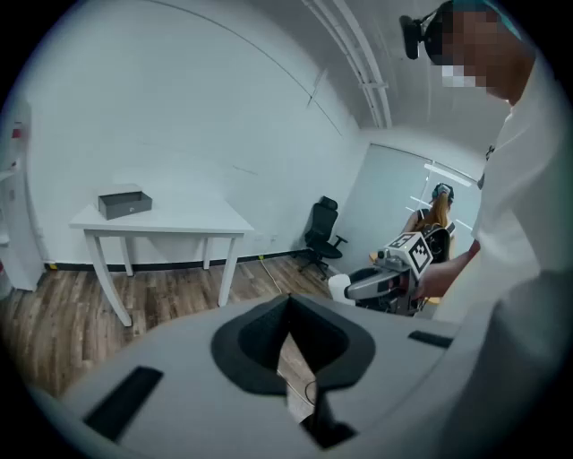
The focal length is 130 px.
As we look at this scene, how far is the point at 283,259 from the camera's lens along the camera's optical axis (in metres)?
2.087

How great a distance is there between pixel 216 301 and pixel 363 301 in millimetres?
1191

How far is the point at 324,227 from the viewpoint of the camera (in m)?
2.082

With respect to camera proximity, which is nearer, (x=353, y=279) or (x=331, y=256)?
(x=353, y=279)

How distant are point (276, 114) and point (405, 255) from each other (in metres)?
1.387

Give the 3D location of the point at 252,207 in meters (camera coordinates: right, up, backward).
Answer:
(-0.360, 0.218, -1.367)

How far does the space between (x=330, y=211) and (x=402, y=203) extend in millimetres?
1055

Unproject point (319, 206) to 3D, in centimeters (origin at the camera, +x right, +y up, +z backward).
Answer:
(48.0, 33.3, -201.2)

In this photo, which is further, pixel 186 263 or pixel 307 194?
pixel 307 194

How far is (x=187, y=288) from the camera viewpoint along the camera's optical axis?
3.203 feet

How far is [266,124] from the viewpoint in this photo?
39.82 inches

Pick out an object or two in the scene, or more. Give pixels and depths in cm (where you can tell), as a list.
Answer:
- white table (179, 219): 55.7 cm
- box (124, 203)

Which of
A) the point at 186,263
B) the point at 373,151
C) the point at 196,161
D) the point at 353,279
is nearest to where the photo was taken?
the point at 353,279

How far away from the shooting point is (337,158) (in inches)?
71.09

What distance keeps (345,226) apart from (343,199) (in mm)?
455

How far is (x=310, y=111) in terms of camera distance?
1176mm

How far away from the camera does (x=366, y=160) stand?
1.816m

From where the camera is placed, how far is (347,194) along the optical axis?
2.098 m
